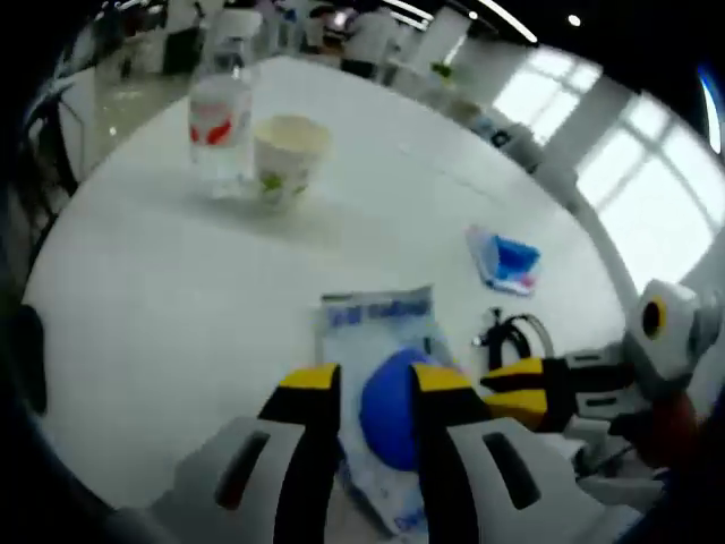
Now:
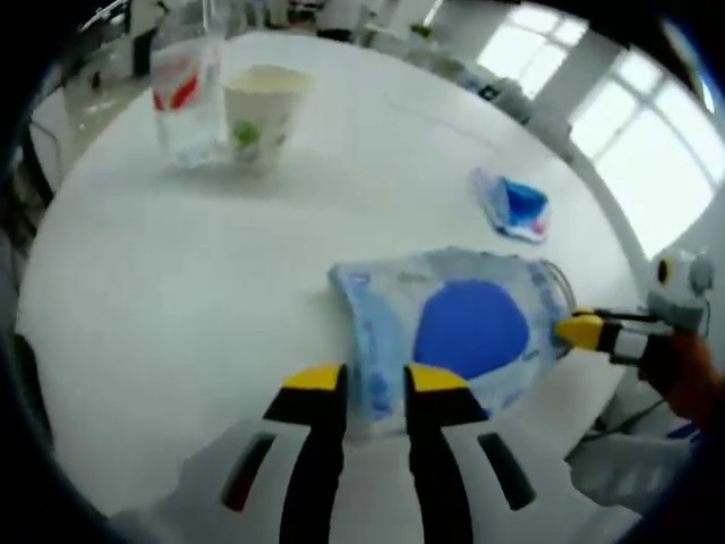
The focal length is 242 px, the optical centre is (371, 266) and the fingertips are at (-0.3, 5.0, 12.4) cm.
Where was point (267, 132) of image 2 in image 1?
[289, 182]
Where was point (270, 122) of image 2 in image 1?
[292, 175]
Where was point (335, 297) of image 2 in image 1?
[325, 325]
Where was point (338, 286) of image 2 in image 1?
[328, 315]
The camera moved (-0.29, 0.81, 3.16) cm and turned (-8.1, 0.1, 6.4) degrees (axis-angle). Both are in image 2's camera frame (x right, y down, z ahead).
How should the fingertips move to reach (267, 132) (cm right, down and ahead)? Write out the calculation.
Same point in image 1: (289, 182)
Lens distortion: too large to triangulate
Depth ≈ 14.0 cm
Right of the camera ≈ -7.3 cm
Down from the camera ≈ -9.5 cm
From the fingertips = (right, down, depth) - fingertips = (-7.3, -9.5, 14.0) - (-0.3, 5.0, 12.4) = (-7.0, -14.5, 1.6) cm
Would the fingertips close on that exact spot? no
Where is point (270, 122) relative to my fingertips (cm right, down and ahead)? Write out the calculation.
Same point in image 1: (292, 175)
Lens distortion: too large to triangulate
Depth ≈ 13.4 cm
Right of the camera ≈ -6.9 cm
Down from the camera ≈ -9.8 cm
From the fingertips = (right, down, depth) - fingertips = (-6.9, -9.8, 13.4) - (-0.3, 5.0, 12.4) = (-6.6, -14.8, 1.0) cm
Would the fingertips close on that exact spot? no
